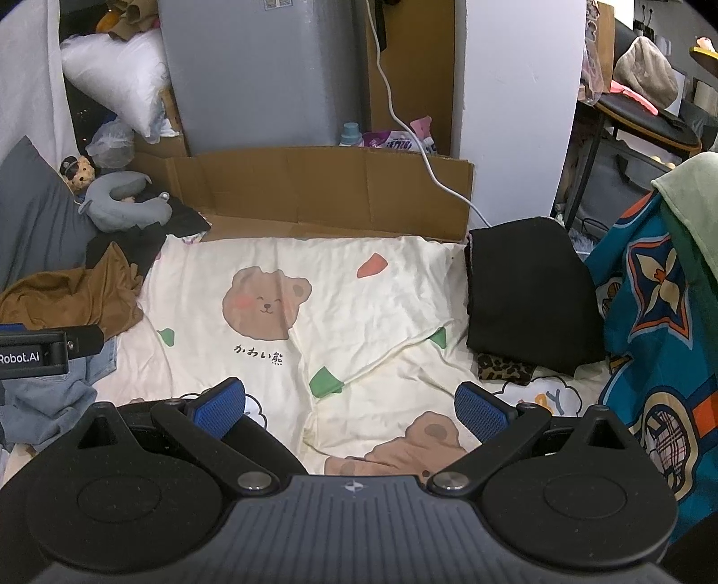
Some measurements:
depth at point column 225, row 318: 66 centimeters.
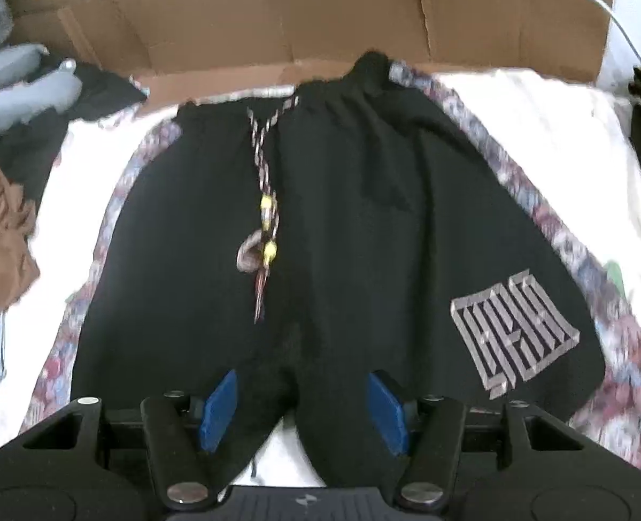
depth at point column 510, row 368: 26 centimeters.
